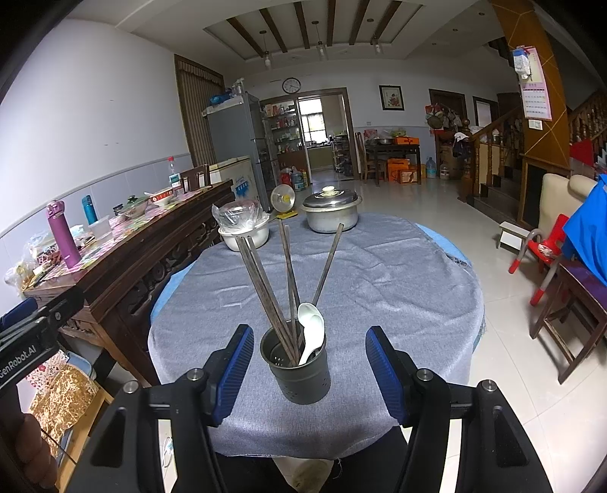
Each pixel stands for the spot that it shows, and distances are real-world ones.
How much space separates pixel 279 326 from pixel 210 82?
4093 mm

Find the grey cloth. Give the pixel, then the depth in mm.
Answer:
[379, 272], 531 mm

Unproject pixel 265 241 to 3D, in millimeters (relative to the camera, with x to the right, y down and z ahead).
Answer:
(-143, -91, 787)

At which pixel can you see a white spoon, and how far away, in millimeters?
(311, 334), 270 millimeters

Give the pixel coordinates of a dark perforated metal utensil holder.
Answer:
(296, 364)

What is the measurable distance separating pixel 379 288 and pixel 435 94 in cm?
540.6

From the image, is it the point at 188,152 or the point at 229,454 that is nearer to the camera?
the point at 229,454

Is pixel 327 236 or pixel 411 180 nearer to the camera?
pixel 327 236

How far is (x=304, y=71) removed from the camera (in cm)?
347.1

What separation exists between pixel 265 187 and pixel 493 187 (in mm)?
3204

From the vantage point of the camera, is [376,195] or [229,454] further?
[376,195]

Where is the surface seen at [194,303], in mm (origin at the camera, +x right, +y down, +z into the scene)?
(-289, 92, 540)

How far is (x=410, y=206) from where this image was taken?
2.719m

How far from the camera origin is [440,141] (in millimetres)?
3884

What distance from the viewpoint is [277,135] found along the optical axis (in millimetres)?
4327

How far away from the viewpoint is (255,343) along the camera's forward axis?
1.323 ft

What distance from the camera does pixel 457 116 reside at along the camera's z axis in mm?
3547

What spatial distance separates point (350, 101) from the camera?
3.794 metres

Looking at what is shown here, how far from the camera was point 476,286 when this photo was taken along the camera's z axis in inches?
16.30

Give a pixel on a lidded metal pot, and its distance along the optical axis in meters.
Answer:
(332, 214), 0.732 meters

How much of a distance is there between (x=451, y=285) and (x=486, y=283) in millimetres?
1188
